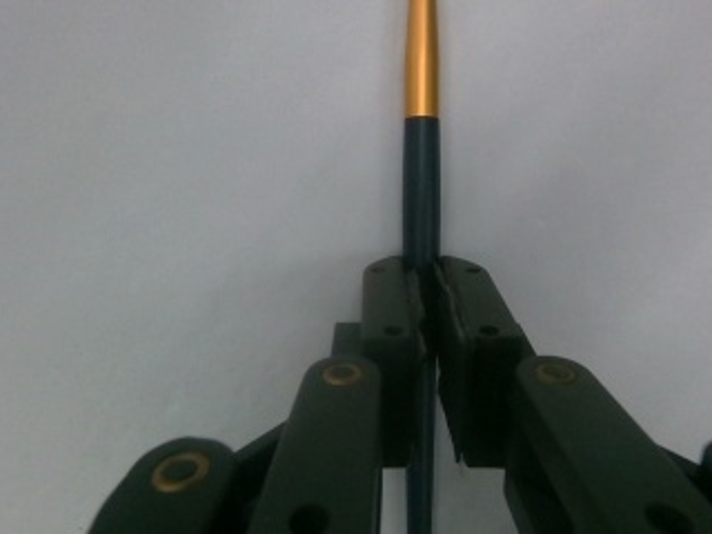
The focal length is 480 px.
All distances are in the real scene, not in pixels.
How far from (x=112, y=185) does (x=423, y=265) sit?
0.070 meters

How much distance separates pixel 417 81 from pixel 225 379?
0.077m

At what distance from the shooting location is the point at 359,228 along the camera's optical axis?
10.9 centimetres

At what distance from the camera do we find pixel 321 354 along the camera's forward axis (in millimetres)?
112

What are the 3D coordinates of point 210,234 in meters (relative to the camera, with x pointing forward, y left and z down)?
(0.108, 0.032, -0.007)

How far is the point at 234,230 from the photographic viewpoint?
0.108 metres

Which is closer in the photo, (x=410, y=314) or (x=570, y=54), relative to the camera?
(x=410, y=314)

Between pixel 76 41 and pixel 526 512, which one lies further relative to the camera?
pixel 76 41

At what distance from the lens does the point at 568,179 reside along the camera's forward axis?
0.110m

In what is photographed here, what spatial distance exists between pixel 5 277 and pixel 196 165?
0.048 meters

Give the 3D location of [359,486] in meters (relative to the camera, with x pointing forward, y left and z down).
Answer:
(0.049, 0.000, 0.022)

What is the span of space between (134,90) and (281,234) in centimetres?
4.4

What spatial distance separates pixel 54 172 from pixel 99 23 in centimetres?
3.3

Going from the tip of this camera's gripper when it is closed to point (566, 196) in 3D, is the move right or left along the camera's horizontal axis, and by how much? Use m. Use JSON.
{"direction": "right", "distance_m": 0.035}

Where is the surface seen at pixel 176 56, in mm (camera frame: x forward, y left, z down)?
(105, 38, -45)

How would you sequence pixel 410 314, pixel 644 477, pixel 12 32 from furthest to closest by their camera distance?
pixel 12 32 → pixel 410 314 → pixel 644 477

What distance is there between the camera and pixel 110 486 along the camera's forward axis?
0.370 ft

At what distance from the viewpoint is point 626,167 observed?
0.110m

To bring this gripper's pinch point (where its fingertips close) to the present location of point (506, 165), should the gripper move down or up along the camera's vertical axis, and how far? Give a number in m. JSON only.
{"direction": "up", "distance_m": 0.031}

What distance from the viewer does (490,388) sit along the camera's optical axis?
0.072 metres

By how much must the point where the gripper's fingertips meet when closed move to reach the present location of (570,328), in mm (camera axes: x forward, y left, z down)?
(0, -37, 7)

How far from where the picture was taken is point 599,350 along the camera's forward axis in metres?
0.114

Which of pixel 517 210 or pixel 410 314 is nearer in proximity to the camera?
pixel 410 314

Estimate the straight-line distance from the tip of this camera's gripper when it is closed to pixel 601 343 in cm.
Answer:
4.6

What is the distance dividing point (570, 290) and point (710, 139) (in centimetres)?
4.9

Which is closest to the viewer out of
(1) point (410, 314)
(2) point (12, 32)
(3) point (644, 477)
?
(3) point (644, 477)

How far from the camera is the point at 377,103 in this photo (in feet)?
0.351
